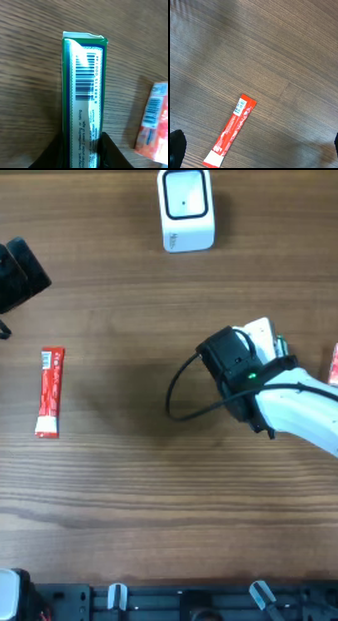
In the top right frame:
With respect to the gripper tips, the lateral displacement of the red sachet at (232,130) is 58 millimetres left.
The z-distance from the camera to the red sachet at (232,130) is 307 millimetres.
